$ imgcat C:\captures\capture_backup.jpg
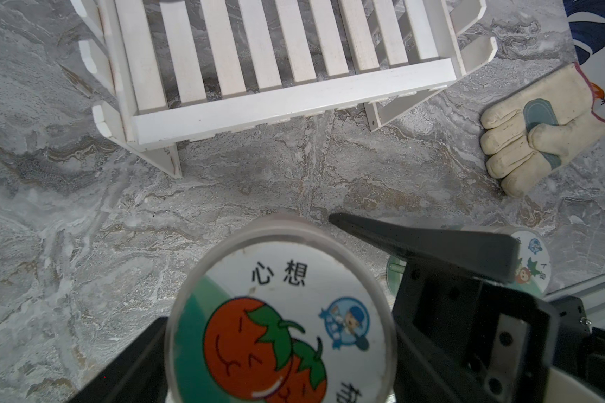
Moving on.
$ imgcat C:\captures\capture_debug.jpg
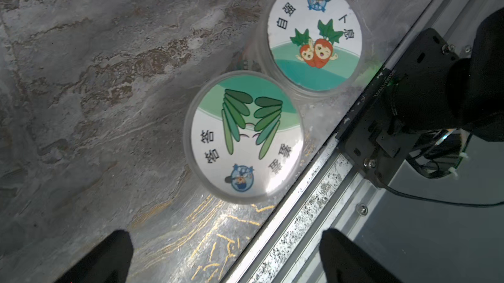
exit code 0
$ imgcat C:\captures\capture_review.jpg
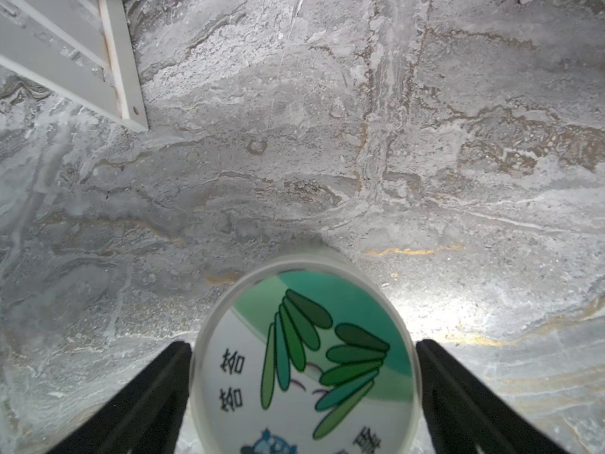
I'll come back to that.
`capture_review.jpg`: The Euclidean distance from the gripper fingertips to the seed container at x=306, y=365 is 0.8 cm.
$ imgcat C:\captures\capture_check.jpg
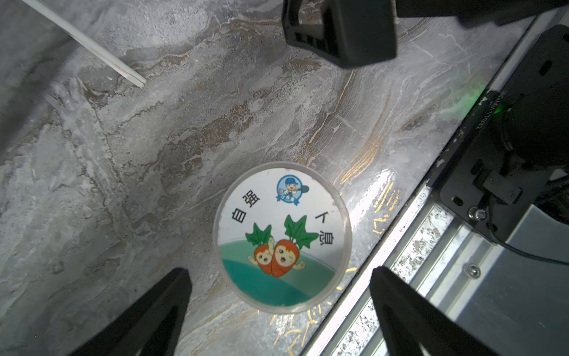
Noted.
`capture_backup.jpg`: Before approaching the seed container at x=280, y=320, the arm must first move 0.0 cm to the right and 1.6 cm up.
